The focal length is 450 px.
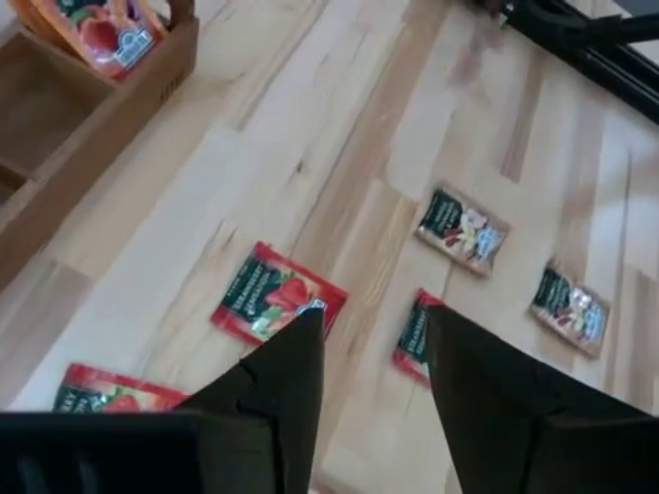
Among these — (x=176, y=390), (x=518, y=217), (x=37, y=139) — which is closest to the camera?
(x=176, y=390)

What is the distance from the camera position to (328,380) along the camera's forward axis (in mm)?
298

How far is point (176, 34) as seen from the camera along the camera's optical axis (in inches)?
11.99

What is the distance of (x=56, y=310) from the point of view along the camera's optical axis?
26.2cm

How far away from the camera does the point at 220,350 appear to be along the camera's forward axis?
0.929ft

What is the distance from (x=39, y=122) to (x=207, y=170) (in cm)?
10.9

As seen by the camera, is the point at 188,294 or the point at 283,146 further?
the point at 283,146

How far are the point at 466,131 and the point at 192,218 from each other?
272mm

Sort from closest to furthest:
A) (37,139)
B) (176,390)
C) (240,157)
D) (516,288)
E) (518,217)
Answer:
(176,390) → (37,139) → (240,157) → (516,288) → (518,217)

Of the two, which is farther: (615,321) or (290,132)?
(615,321)

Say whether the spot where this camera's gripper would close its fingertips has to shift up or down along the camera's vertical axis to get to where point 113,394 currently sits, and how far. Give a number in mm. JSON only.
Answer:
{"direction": "down", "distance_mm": 64}

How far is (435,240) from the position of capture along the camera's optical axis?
14.41 inches

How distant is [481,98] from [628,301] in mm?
245

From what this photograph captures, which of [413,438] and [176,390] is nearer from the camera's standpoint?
[176,390]

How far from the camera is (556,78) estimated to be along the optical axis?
50.8cm

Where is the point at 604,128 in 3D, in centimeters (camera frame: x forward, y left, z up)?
(50.3, -31.7, 13.7)

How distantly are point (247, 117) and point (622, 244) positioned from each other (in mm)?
385

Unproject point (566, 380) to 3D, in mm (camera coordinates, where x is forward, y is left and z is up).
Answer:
(67, -36, -21)

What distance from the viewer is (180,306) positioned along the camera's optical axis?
0.28 meters

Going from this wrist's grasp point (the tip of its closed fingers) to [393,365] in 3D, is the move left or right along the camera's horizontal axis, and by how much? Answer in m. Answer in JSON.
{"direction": "right", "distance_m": 0.034}

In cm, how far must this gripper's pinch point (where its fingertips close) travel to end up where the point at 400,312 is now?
23.1

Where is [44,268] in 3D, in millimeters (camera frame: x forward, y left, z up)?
(268, 171, -13)

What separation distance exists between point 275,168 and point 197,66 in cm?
10.5

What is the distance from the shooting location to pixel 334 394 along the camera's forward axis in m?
0.30

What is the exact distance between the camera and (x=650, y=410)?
0.38m

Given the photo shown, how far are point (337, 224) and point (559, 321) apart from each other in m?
0.21

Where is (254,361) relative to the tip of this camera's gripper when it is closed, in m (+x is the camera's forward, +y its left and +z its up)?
(-0.033, 0.025, 0.001)
